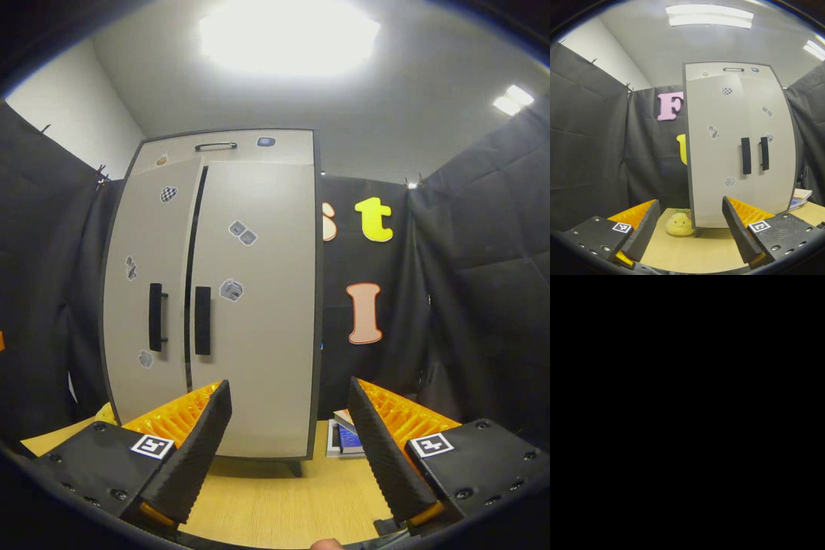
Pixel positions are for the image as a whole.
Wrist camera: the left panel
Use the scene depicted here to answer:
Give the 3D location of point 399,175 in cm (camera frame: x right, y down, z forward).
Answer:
(72.9, -68.5, 121.1)

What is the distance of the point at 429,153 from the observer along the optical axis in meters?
1.01

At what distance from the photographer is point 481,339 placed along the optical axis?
609 mm

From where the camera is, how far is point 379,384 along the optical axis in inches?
39.59

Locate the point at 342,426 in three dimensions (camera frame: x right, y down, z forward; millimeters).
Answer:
(224, 594, 666)

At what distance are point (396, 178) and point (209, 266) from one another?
131.5cm

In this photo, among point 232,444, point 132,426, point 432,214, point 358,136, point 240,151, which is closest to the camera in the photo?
point 132,426

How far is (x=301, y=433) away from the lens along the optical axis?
1.314 ft

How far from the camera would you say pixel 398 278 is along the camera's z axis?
109.0 centimetres

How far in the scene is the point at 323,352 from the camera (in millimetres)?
1022

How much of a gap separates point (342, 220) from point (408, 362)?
85.5cm

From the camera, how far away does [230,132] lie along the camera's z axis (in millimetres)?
570

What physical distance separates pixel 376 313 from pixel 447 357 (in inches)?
16.51

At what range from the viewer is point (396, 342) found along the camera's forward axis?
1028 millimetres

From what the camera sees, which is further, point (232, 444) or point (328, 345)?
point (328, 345)

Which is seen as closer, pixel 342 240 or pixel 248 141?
pixel 248 141

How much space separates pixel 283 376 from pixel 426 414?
36.9 centimetres

